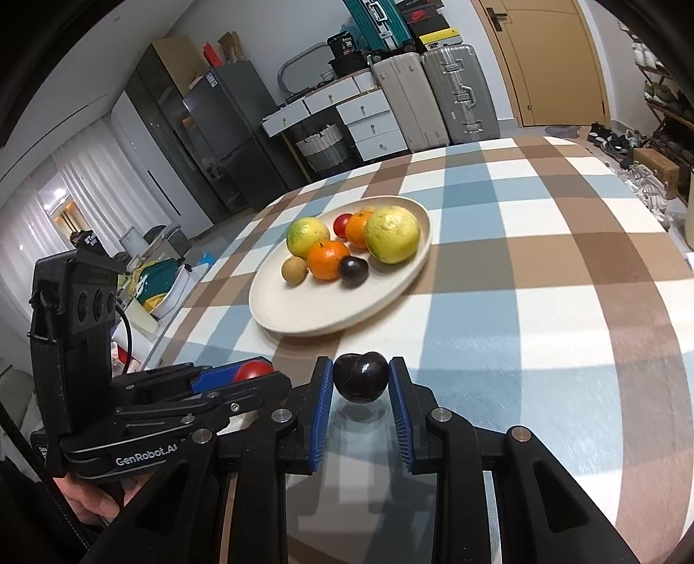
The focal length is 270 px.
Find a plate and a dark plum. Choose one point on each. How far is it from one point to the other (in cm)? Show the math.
Plate: at (302, 316), depth: about 24.3 cm
Dark plum: at (361, 377), depth: about 11.8 cm
Difference in the image plane: about 5.7 cm
Depth difference = 24.3 - 11.8 = 12.5 cm
Total distance = sqrt(difference in the image plane^2 + depth difference^2) = sqrt(5.7^2 + 12.5^2) = 13.7 cm
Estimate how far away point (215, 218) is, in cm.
298.9
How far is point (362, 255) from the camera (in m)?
0.272
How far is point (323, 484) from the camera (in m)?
0.132
